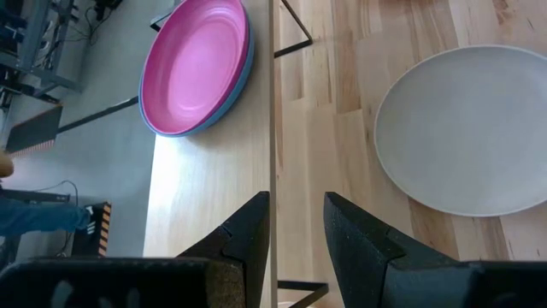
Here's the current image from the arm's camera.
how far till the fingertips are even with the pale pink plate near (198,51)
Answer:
Roughly 30.3 cm.
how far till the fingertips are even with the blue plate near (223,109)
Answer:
Roughly 21.9 cm.
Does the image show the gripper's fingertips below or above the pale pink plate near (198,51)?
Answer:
Below.
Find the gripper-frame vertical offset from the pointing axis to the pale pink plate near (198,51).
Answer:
Up by 6.1 cm.
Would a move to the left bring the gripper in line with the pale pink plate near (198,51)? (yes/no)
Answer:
Yes.
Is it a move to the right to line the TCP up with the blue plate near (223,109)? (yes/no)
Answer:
No.
